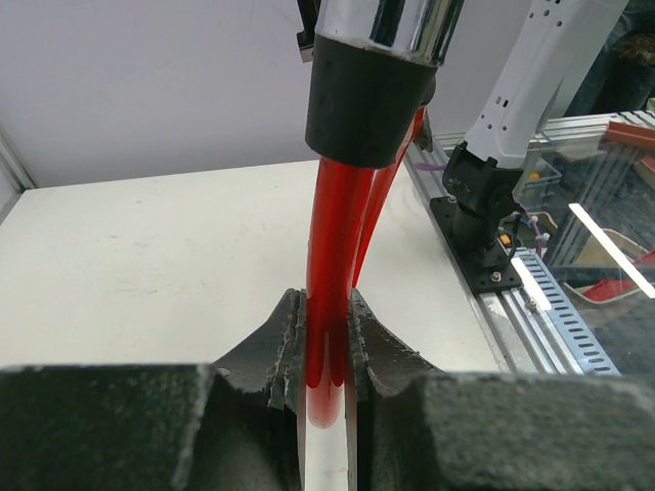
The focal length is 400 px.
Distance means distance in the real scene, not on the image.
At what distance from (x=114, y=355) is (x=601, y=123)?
3.224 feet

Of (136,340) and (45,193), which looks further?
(45,193)

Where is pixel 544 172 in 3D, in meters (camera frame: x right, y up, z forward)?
(0.395, 0.141, 0.725)

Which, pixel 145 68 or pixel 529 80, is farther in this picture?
pixel 145 68

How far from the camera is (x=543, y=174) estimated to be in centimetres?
72.0

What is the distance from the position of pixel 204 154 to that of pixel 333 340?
73.6 cm

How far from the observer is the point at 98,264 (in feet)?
1.920

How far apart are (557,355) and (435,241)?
218mm

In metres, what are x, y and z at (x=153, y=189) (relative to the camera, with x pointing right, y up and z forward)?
(-0.313, 0.107, 0.714)

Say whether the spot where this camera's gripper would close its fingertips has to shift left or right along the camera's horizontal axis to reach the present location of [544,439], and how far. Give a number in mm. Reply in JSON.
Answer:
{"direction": "right", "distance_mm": 17}

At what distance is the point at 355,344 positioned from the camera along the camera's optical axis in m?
0.092

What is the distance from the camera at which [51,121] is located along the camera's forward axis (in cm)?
70.0

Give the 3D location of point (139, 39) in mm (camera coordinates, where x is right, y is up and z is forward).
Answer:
(-298, 333, 629)

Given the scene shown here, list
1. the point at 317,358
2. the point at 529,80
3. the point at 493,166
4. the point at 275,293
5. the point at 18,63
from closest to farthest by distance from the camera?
1. the point at 317,358
2. the point at 529,80
3. the point at 493,166
4. the point at 275,293
5. the point at 18,63

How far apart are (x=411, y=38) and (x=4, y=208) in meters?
0.866

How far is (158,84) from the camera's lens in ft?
2.232

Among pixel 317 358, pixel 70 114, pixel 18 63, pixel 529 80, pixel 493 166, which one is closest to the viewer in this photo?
pixel 317 358

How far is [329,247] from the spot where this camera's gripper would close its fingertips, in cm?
5.0

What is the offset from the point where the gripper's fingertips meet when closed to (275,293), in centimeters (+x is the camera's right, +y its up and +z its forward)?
(-7.0, -4.0, 38.6)

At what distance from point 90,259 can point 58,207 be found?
17.3 centimetres

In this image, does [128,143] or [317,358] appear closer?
[317,358]

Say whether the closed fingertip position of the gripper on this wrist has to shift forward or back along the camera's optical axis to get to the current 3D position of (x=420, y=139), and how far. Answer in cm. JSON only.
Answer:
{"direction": "forward", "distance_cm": 5.2}

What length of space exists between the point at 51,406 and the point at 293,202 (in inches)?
25.52

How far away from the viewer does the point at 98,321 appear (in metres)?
0.511

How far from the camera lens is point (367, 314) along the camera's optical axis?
4.50 inches

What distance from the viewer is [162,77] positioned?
673 millimetres

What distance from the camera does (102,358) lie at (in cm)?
47.1
